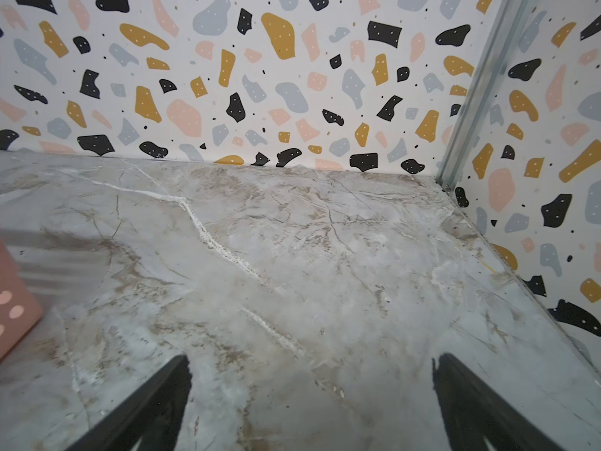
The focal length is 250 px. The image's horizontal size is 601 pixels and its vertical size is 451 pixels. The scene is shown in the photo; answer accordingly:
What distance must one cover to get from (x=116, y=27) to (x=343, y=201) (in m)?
0.403

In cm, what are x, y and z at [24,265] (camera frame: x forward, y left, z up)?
(26.0, 26.6, -3.6)

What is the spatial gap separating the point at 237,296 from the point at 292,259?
69 millimetres

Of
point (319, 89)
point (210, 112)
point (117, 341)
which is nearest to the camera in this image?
point (117, 341)

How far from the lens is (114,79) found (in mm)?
414

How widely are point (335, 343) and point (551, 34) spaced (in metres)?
0.443

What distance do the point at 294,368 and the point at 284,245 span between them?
13.0 centimetres

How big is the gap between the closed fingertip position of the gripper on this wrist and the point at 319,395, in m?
0.109

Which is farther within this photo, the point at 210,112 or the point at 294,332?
the point at 210,112

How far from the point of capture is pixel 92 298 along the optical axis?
23.6 cm

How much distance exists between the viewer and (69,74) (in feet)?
1.352

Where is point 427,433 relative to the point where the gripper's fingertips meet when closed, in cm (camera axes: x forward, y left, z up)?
(7.2, -8.1, -8.1)

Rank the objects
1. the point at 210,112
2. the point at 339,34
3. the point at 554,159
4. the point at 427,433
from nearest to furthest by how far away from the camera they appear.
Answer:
the point at 427,433, the point at 554,159, the point at 339,34, the point at 210,112

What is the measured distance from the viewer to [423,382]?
0.625ft

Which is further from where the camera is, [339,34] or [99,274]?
[339,34]

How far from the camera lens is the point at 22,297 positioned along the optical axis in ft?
0.653

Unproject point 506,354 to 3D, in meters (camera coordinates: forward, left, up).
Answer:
(0.208, -0.177, -0.104)

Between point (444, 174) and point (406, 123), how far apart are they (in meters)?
0.118

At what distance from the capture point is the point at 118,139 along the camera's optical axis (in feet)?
1.533

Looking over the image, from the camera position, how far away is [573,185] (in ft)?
0.895

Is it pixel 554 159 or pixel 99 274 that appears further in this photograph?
pixel 554 159

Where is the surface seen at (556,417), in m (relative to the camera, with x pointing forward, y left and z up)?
(0.174, -0.186, -0.130)

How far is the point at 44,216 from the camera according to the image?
0.315 m

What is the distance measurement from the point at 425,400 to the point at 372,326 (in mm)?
62

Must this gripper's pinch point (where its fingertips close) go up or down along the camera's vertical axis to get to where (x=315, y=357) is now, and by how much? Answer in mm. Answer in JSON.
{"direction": "down", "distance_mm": 49}

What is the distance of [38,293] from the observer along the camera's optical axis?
237mm

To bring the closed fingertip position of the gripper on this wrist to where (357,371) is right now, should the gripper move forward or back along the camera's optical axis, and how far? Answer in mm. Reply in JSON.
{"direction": "forward", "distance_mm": 101}
